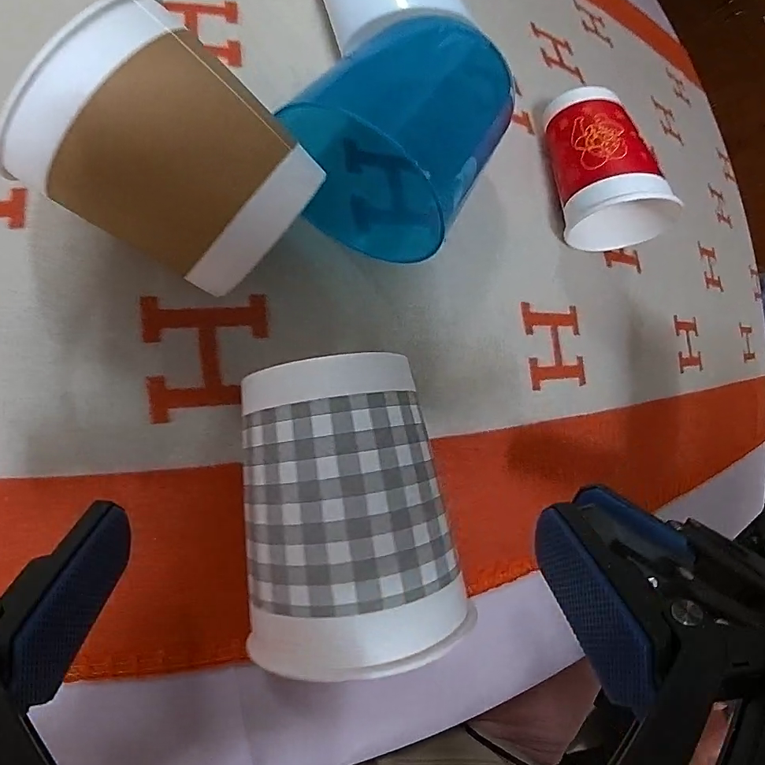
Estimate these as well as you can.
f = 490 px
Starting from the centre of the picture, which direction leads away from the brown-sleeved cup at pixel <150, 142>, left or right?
Right
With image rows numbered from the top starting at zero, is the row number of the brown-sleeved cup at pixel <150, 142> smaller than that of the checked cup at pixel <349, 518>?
Yes
